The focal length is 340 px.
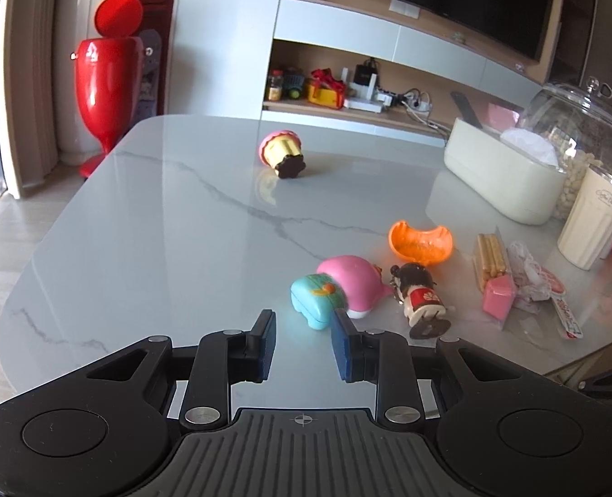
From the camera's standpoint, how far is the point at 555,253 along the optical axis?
40.8 centimetres

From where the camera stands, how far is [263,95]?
4.704 ft

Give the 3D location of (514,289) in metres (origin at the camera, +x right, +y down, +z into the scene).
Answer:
(0.169, 0.035, 0.239)

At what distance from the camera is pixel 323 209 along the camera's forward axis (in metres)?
0.376

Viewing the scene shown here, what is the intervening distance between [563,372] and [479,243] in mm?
157

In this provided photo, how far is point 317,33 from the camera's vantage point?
51.14 inches

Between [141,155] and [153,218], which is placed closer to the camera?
[153,218]

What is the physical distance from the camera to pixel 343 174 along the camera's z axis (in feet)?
1.556

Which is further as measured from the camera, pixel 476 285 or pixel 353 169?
pixel 353 169

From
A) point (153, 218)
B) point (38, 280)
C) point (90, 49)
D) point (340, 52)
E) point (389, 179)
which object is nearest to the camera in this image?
point (38, 280)

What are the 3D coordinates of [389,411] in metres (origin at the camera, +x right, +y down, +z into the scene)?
(0.017, 0.034, 0.063)

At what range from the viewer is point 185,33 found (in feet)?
3.871

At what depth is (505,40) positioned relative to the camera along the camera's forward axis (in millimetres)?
1518

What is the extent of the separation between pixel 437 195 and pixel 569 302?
0.250m

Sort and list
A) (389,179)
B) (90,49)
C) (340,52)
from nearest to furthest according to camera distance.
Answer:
(389,179) < (90,49) < (340,52)

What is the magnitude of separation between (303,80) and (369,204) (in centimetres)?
139.5

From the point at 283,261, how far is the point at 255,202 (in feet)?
0.328

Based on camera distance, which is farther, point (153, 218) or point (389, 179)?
point (389, 179)

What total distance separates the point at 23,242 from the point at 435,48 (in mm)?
1920

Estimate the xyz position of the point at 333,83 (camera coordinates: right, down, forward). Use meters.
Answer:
(0.140, -0.826, 1.567)

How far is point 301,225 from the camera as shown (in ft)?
1.117

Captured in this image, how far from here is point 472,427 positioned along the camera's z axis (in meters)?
0.055

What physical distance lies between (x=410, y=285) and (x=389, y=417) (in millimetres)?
197
